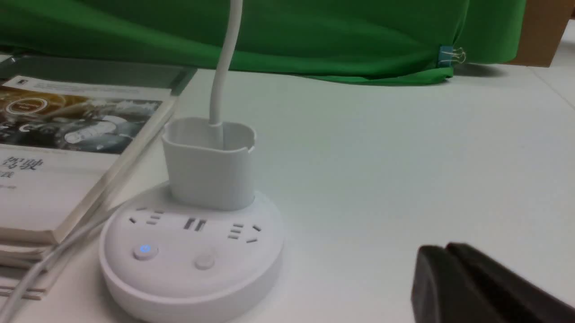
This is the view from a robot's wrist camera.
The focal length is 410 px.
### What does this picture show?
A round white power strip with a white plug and cable in it sits on a white table beside a stack of magazines or books, with green cloth behind.

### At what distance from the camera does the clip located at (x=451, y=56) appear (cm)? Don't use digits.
sixty-two centimetres

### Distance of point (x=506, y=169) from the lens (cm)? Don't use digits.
forty-four centimetres

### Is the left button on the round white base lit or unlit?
Lit, glowing blue

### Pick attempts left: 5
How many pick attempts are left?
There are 5 pick attempts left.

